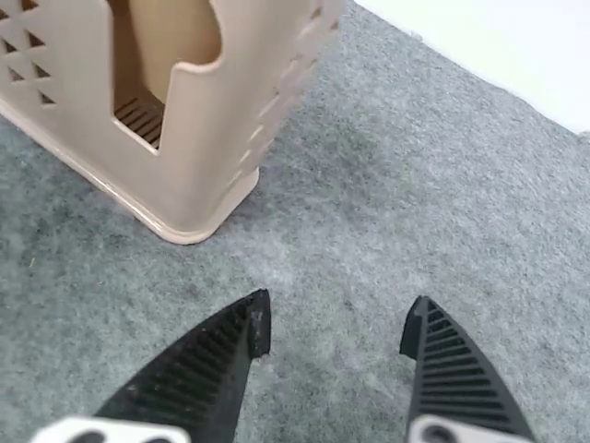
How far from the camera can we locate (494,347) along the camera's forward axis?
8.63 inches

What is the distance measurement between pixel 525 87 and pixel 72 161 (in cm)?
36.2

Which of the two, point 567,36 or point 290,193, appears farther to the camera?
point 567,36

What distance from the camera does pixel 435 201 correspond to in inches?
10.19

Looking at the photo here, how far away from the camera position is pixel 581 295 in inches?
10.04

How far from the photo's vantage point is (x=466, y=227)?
25.5 cm

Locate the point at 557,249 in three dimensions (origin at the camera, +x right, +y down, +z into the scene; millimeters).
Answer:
(171, 17, 268)

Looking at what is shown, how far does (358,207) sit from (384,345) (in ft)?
0.26

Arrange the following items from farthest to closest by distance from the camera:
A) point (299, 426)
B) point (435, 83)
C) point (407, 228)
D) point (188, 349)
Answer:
point (435, 83), point (407, 228), point (299, 426), point (188, 349)

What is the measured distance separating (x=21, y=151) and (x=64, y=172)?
0.02m

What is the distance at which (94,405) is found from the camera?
16.0cm

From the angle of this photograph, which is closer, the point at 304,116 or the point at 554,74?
the point at 304,116

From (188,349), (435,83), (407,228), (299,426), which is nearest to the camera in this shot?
(188,349)

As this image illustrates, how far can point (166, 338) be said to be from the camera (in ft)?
0.59

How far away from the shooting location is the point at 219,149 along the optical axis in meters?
0.15

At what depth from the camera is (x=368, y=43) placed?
1.061 ft

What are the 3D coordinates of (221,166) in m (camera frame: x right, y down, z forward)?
(-0.026, -0.021, 0.162)

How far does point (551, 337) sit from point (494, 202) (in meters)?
0.09

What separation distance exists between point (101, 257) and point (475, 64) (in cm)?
34.5

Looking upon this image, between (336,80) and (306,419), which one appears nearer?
(306,419)

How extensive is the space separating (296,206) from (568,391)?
173mm

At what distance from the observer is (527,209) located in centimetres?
27.9

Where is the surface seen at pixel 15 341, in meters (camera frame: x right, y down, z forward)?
(-0.106, 0.046, 0.162)
